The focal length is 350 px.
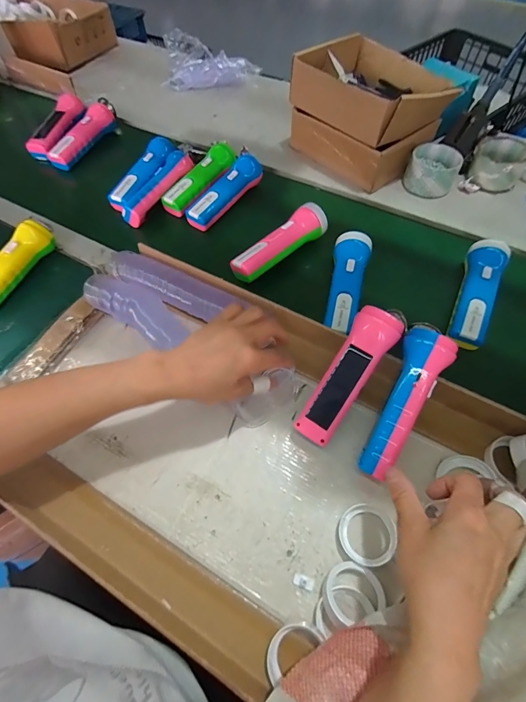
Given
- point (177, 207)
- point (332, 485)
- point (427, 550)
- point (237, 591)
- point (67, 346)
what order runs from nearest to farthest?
point (427, 550) < point (237, 591) < point (332, 485) < point (67, 346) < point (177, 207)

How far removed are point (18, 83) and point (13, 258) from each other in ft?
2.20

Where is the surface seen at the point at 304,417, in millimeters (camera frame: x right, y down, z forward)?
(45, 72, 382)

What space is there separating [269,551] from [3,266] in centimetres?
52.7

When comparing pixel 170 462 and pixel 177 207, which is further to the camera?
pixel 177 207

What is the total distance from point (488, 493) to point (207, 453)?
27.6cm

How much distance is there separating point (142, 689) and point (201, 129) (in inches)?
34.16

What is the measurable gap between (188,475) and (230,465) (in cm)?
4.8

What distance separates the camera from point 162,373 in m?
0.32

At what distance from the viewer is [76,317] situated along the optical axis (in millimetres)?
472

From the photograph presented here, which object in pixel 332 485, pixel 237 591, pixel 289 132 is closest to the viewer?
pixel 237 591

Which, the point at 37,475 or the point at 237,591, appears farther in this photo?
the point at 37,475

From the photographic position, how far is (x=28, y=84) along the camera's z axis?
851 mm

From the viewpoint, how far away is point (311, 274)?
24.47 inches

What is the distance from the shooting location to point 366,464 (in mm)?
351

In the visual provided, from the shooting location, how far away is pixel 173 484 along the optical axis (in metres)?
0.39

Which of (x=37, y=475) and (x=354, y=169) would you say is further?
(x=354, y=169)

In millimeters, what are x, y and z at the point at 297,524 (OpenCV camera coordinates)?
(36, 180, 363)

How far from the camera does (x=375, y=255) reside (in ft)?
1.81

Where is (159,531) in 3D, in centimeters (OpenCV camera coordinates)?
(-10.9, 18.9, 36.6)

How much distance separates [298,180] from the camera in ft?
2.18

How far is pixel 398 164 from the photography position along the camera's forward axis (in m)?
0.62

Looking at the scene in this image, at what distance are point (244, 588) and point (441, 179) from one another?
2.187 feet
